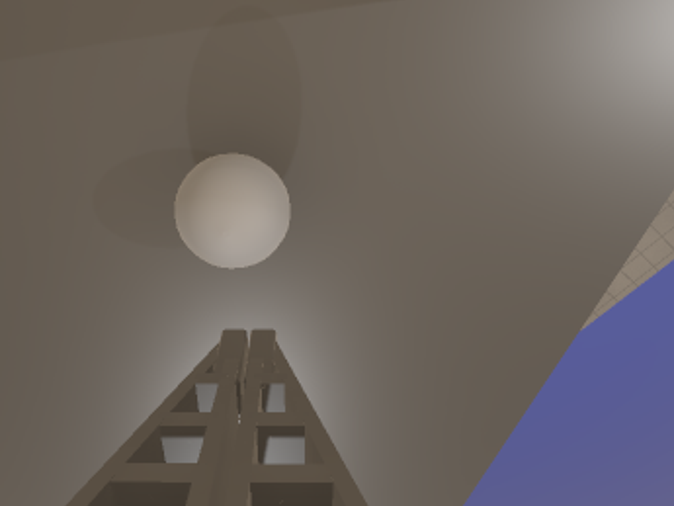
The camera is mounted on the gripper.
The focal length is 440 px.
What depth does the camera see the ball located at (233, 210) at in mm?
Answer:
140
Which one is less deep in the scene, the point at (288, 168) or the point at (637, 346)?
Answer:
point at (288, 168)
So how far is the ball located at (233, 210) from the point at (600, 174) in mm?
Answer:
153
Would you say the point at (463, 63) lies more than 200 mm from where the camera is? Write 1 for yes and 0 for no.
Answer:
0
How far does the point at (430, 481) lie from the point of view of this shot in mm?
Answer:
270
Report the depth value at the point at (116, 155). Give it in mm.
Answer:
167
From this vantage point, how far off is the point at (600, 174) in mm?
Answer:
194
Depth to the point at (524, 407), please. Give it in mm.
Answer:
250
